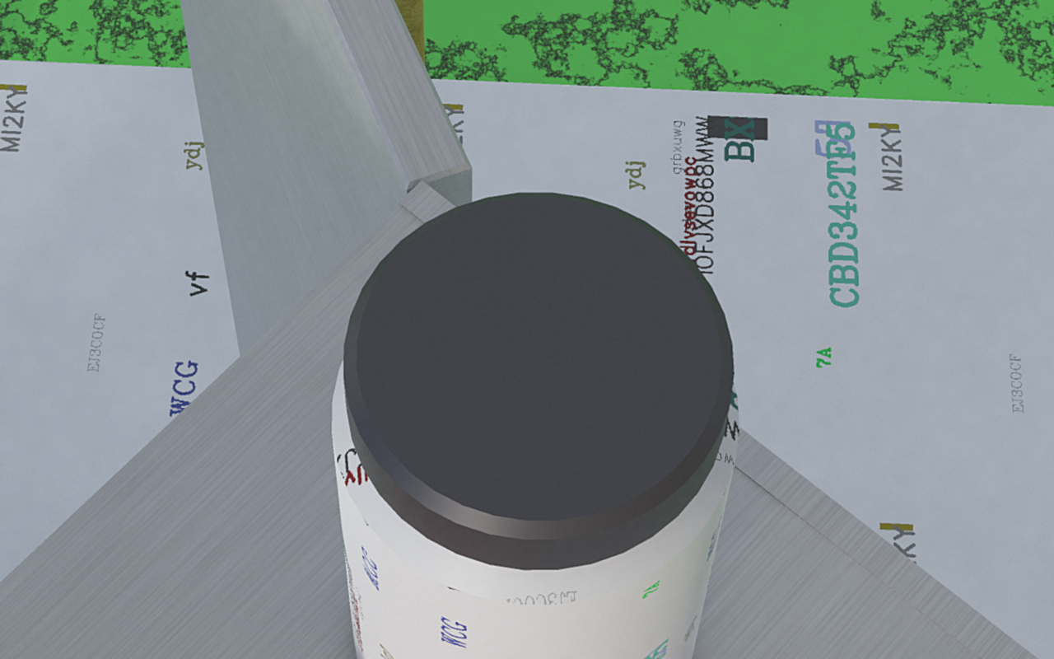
Q1. Who's farther from the camera here, the spot at pixel 860,513 or the jar at 533,437?
A1. spot at pixel 860,513

Q2. Quick check: how far is the spot at pixel 809,467 from the jar at 533,437? Answer in inches. Roughly is fine. Number only.
A2. 32

Q3. The spot at pixel 25,550 or the spot at pixel 823,638: which one is nearer the camera?
A3. spot at pixel 823,638

Q4. Camera distance of the spot at pixel 747,332? Answer in inches. Roughly is fine. Number only.
A4. 47

Q5. please estimate depth for the spot at pixel 809,467
Answer in inches. Roughly is fine. Number only.
A5. 45

Q6. Give me the range from the camera to the spot at pixel 14,314. Answer in inches. Roughly is fine. Number only.
A6. 47

Q7. Could you estimate how far the spot at pixel 2,539 is from the camera? Answer in inches. Roughly is fine. Number only.
A7. 44

